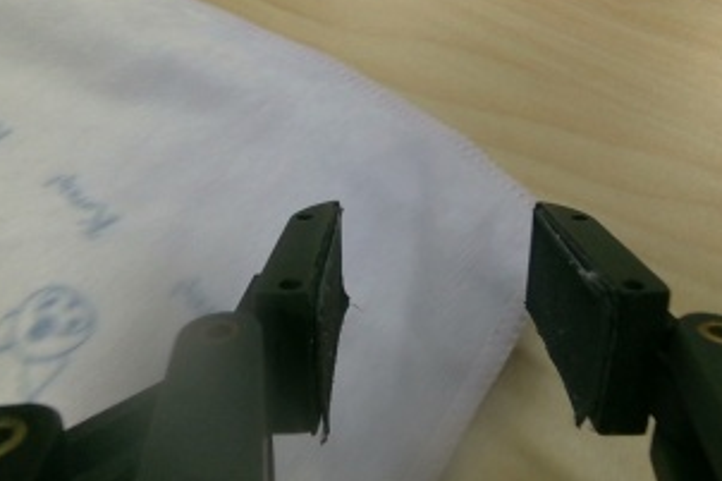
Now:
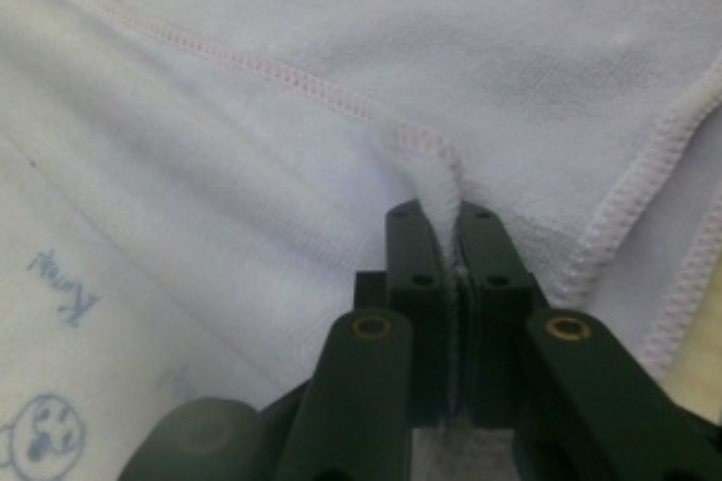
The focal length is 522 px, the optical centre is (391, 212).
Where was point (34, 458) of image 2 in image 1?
moved
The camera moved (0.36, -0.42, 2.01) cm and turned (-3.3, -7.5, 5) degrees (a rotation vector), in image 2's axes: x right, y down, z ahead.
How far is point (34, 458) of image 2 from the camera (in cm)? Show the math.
In image 1: it moved, so can't triangulate
Depth ≈ 11.1 cm
